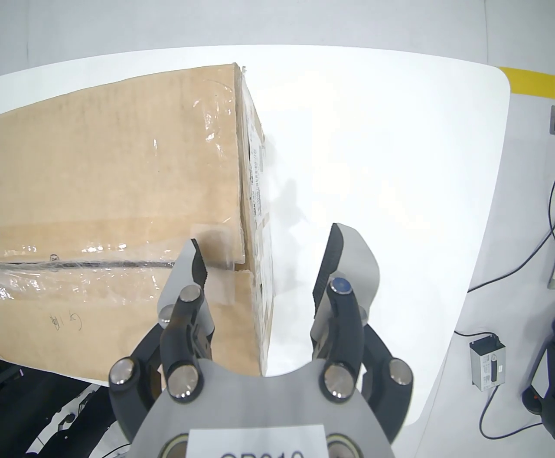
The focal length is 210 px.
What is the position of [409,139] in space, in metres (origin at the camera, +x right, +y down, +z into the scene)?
(0.187, -0.123, 0.266)

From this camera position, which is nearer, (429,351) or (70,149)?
(70,149)

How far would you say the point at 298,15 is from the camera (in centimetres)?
73.3

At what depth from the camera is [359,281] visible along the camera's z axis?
3.52 inches

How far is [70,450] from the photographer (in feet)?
1.953

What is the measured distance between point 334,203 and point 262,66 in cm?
20.4

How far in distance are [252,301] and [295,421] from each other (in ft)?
0.321

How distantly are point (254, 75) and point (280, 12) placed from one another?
79.9cm

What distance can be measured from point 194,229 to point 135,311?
3.41 inches

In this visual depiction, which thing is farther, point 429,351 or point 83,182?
point 429,351

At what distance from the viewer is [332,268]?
97 mm

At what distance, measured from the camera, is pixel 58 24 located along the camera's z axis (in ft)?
2.626

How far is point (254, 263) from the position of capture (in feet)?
0.479

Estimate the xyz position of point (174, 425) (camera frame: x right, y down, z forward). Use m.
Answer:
(-0.023, 0.048, 0.051)

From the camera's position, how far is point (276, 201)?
29.8 centimetres

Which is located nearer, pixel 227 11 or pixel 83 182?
pixel 83 182

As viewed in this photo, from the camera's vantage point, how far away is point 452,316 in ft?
1.037
